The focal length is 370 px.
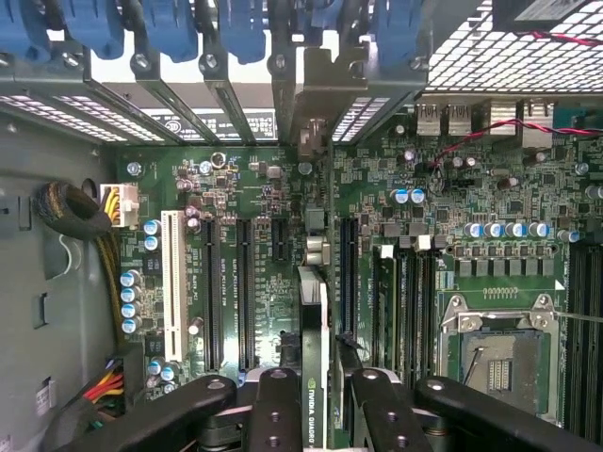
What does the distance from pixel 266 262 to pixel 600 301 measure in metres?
0.21

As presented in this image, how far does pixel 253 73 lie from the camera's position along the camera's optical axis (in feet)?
0.37

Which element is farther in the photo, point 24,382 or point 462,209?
point 462,209

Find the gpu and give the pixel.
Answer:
[315, 378]

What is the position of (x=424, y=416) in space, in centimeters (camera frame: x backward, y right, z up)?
(-9.3, 3.1, -4.7)

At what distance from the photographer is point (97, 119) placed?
0.15 m

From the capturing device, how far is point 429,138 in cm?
22.0

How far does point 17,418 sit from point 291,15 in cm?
18.0

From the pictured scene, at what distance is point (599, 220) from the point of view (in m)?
0.23

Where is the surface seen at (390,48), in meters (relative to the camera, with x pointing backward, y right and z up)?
(-0.103, 0.025, 0.051)

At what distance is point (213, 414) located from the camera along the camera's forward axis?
91 millimetres

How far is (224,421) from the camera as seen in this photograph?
0.09m

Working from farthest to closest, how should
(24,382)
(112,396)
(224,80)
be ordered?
(112,396) > (24,382) > (224,80)

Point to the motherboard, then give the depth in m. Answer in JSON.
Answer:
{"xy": [254, 217], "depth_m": 0.221}

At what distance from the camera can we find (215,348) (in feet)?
0.72

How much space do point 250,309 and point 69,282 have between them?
0.10 meters

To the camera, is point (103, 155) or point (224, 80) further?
point (103, 155)

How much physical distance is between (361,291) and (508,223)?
10.0cm

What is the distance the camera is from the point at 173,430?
8.3 centimetres
